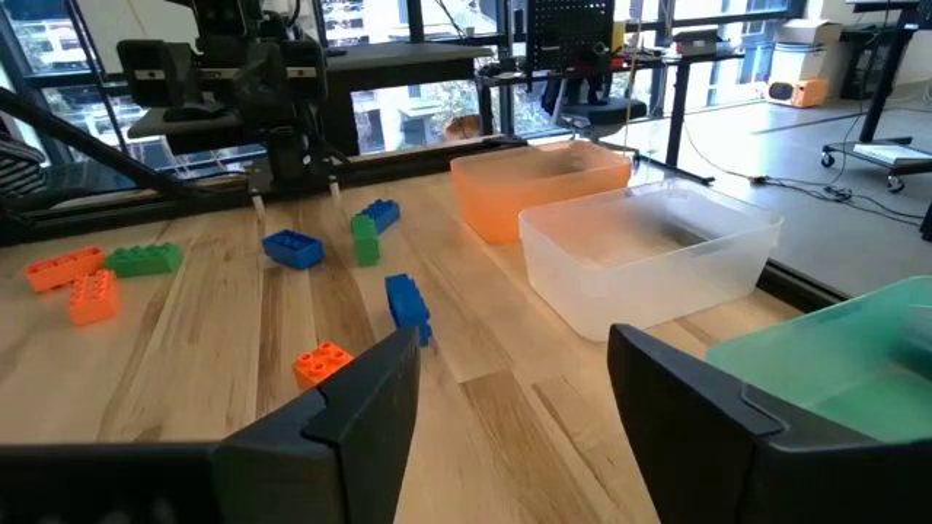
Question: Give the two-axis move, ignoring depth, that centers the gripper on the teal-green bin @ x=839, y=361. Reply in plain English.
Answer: To aim the arm at the teal-green bin, jog it 21.2 cm to the right and 10.1 cm down.

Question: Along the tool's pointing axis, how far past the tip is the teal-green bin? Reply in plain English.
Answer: The along-axis distance from the fingertips to the teal-green bin works out to 15.2 cm.

